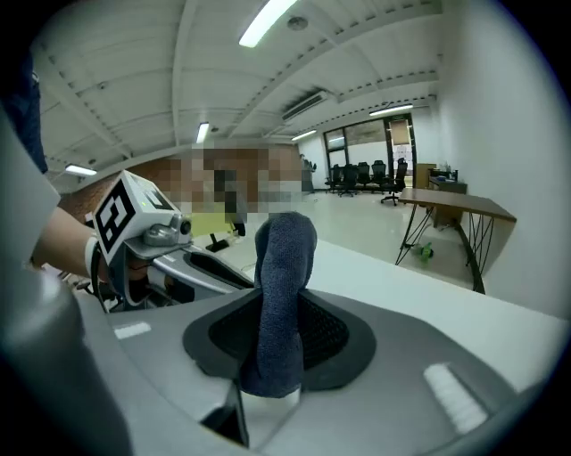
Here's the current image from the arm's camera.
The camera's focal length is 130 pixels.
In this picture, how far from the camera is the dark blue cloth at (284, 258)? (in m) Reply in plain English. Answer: It's about 0.09 m away.
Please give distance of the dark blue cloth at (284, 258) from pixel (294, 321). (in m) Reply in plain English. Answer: Around 0.05 m.
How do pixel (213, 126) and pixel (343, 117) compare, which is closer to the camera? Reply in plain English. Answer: Pixel (213, 126) is closer.
